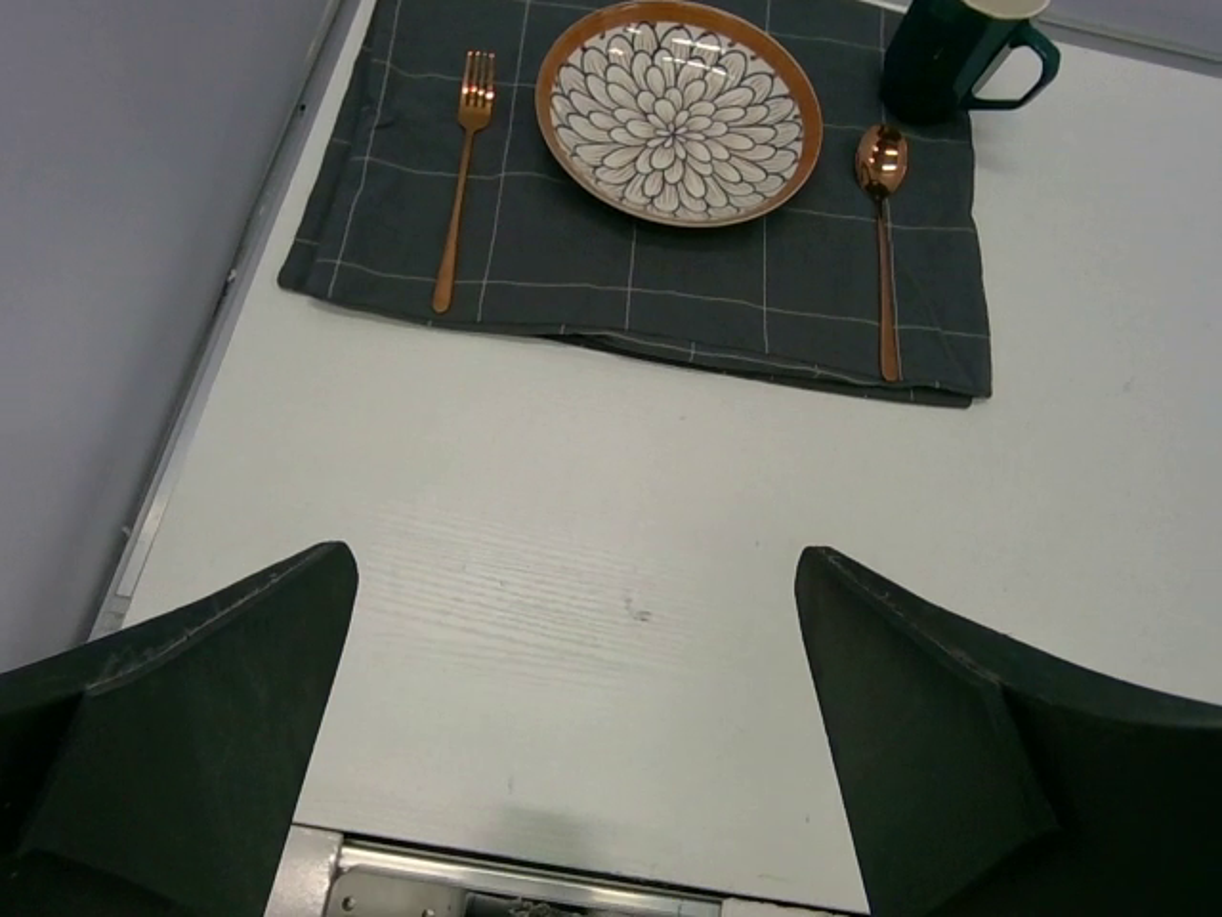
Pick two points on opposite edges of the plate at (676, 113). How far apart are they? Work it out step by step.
True size ~ 20.1 cm
Edge pixels: (541, 74), (815, 152)
Size in pixels = sqrt((815 - 541)**2 + (152 - 74)**2) = 285 px
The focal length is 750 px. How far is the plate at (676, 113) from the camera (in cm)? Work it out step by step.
Depth = focal length * true size / size in pixels = 750 * 20.1 / 285 = 52.9 cm
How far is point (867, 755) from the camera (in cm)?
10.9
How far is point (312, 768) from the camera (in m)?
0.39
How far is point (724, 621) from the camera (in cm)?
44.4
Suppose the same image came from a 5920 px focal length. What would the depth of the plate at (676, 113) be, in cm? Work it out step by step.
Depth = focal length * true size / size in pixels = 5920 * 20.1 / 285 = 417.5 cm
